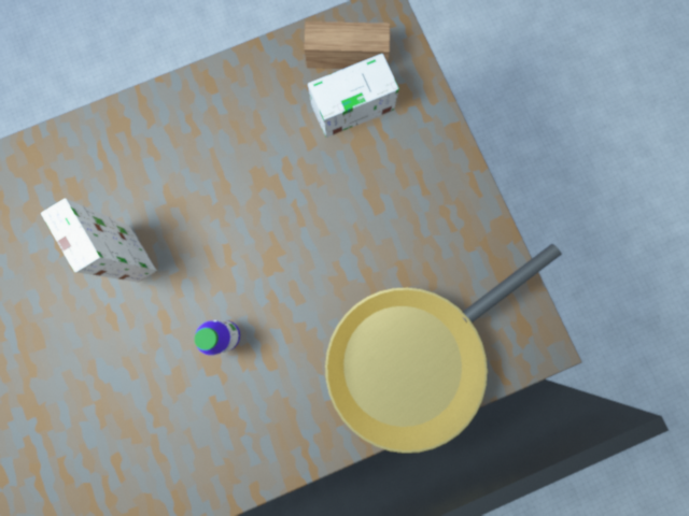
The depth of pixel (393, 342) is 28.9 inches.
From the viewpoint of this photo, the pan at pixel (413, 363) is 28.7 inches away.
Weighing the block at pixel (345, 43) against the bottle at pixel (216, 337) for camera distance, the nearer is the bottle.
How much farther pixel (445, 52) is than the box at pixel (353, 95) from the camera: 37.9 inches.
